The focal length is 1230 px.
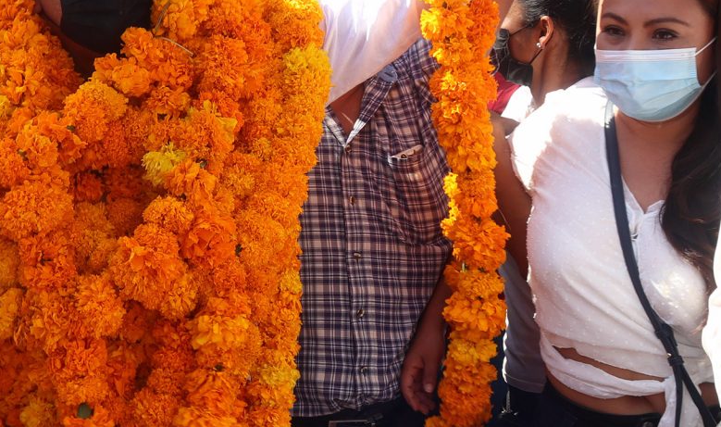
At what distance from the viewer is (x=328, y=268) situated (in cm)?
312

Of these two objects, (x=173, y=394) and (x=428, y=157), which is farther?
(x=428, y=157)

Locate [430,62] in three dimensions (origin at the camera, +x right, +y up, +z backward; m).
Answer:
(0.18, 0.39, -3.23)

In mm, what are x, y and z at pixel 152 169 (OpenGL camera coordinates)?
(-443, 92, -2588)

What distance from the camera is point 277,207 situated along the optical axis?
107 inches

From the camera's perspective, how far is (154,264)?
2478 millimetres

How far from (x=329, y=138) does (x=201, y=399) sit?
87 cm

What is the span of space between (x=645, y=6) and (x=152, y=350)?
144cm

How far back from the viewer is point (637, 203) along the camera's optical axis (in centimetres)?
305

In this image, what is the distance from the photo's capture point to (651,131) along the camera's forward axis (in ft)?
10.4

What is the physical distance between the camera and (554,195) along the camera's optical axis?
3119mm

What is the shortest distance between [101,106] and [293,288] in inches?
23.3

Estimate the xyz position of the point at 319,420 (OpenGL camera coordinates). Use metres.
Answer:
(-0.11, -0.52, -3.12)

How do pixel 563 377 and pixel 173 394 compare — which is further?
pixel 563 377

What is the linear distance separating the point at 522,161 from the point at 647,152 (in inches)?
12.2

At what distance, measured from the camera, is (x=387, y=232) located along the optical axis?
3.18 metres

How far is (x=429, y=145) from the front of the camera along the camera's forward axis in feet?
10.5

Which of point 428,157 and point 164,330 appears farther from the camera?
point 428,157

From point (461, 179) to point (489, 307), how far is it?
0.31 m

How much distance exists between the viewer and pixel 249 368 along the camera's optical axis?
263cm

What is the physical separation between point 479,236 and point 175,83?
0.83 meters
